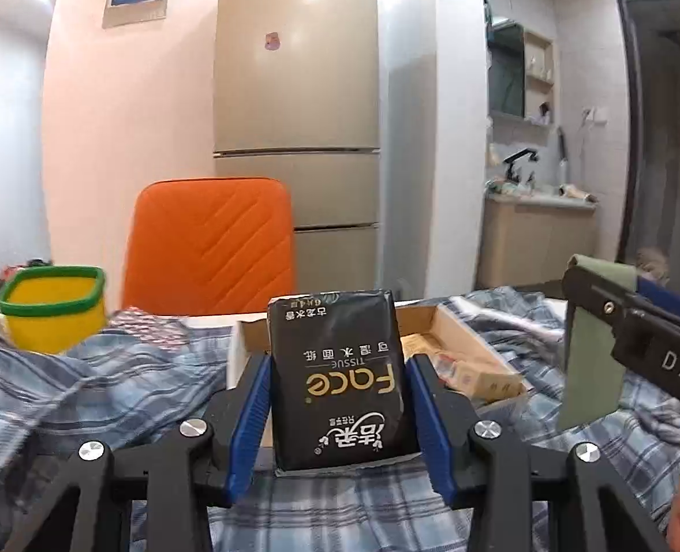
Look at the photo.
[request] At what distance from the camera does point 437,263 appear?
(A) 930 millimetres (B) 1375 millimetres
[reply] B
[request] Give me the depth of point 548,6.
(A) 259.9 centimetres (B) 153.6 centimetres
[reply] B
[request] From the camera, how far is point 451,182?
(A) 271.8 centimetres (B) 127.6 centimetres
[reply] B
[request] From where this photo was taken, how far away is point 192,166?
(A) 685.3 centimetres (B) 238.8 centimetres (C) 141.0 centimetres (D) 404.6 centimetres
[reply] C
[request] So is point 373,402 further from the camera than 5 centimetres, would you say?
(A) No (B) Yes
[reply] B
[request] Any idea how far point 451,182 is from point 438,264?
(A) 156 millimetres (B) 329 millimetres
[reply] B
